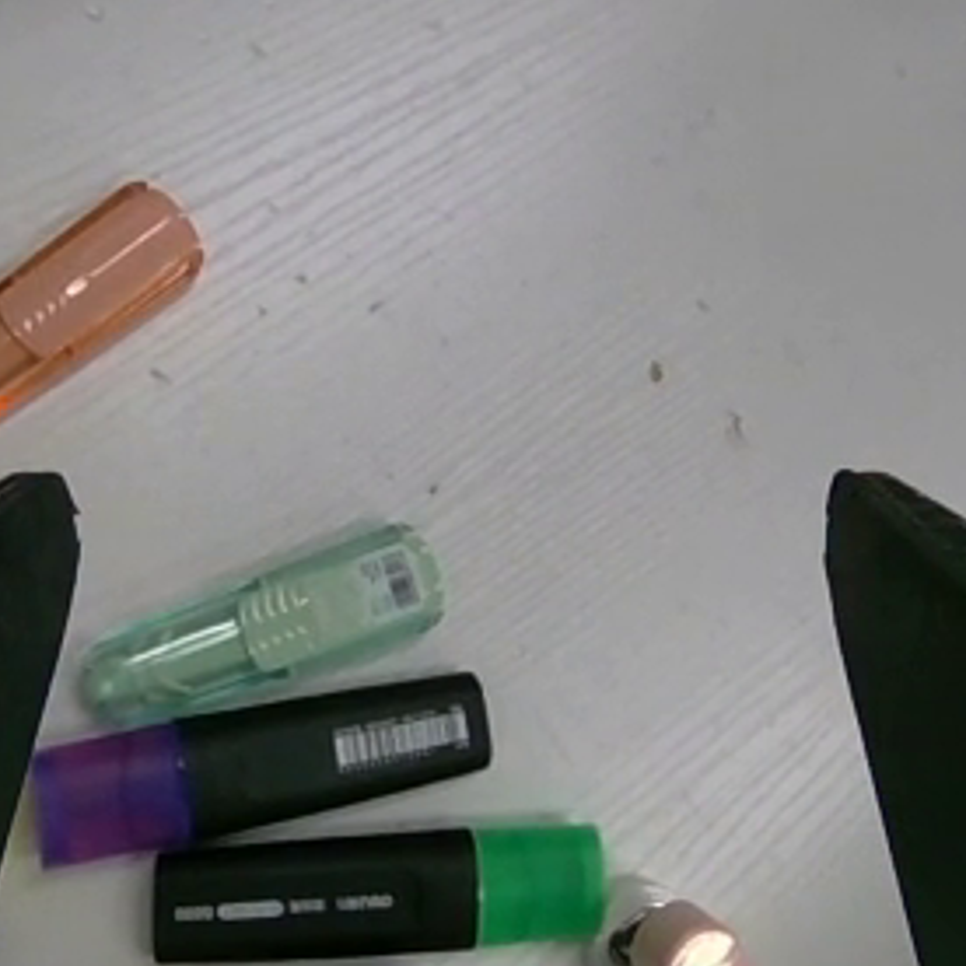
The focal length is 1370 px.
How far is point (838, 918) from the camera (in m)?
0.35
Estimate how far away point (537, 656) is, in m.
0.34
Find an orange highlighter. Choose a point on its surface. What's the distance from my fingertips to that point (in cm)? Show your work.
Where the fingertips would meet: at (439, 501), depth ≈ 14.9 cm
Orange highlighter: at (127, 253), depth ≈ 32.3 cm
Ahead = object depth - fingertip depth = 32.3 - 14.9 = 17.4 cm
Right of the fingertips ≈ -8.0 cm
Down from the fingertips ≈ -3.9 cm
Distance = sqrt(ahead^2 + right^2 + down^2) = sqrt(17.4^2 + (-8.0)^2 + (-3.9)^2) = 19.5 cm
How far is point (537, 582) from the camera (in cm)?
34.9
